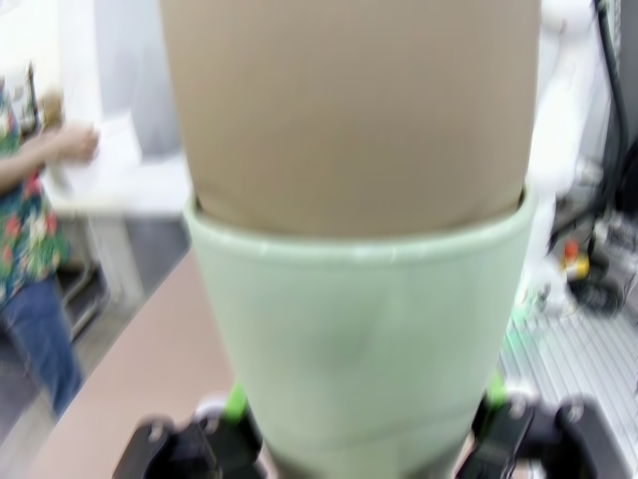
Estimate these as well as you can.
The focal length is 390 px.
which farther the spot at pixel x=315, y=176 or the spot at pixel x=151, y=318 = The spot at pixel x=151, y=318.
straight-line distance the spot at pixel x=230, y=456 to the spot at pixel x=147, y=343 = 56 centimetres.
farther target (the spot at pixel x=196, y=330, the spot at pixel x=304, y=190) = The spot at pixel x=196, y=330.
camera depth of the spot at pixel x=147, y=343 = 57 centimetres.
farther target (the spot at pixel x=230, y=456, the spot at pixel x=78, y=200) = The spot at pixel x=78, y=200.
